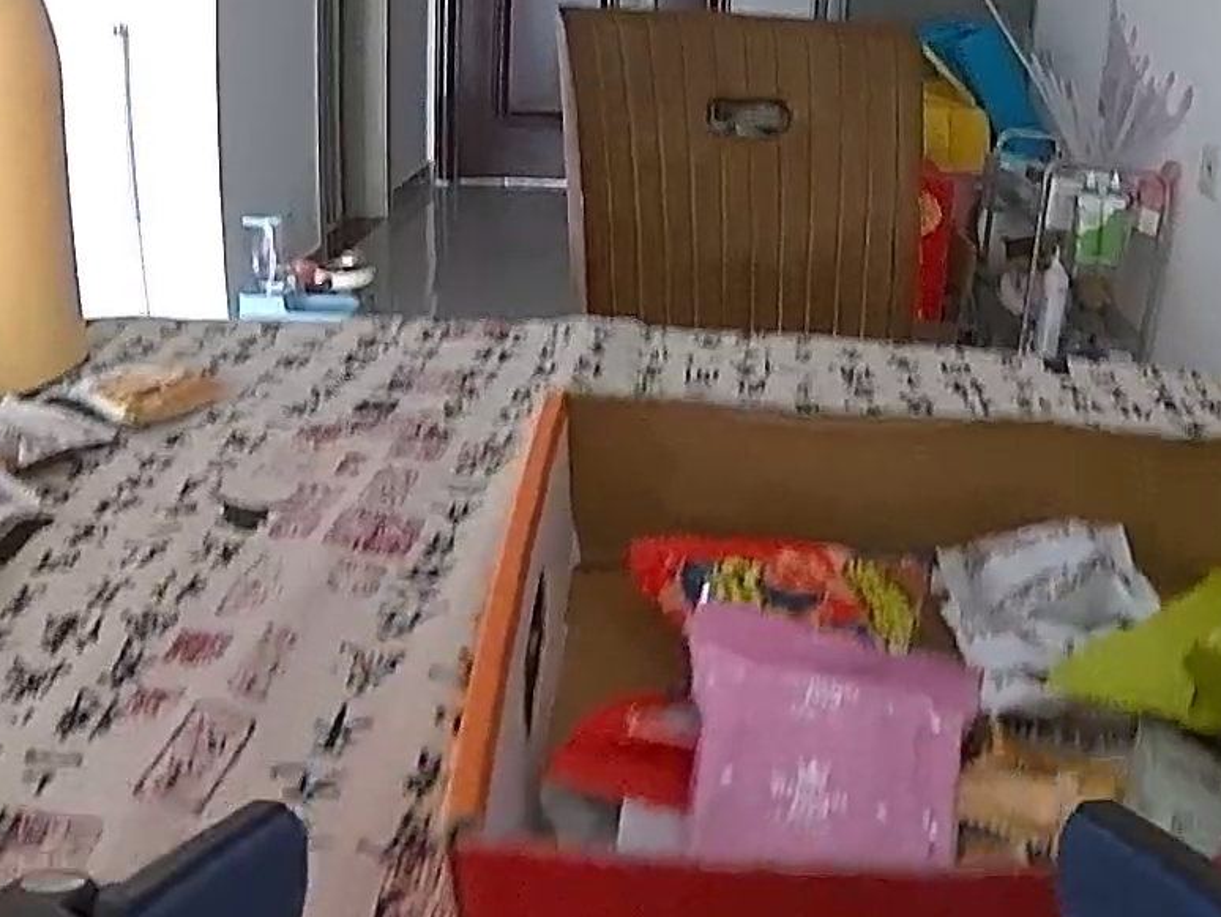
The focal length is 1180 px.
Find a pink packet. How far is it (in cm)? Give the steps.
Location: (825, 736)
Edge pixels: (699, 731), (961, 743)
Span in pixels = √((961 − 699)² + (743 − 731)²) = 262 px
Actual span ≈ 6.2 cm
Depth = focal length × actual span / span in pixels = 1180 × 6.2 / 262 = 27.9 cm
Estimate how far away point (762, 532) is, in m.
0.431
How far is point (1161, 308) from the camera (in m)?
2.036
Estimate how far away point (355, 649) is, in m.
0.381
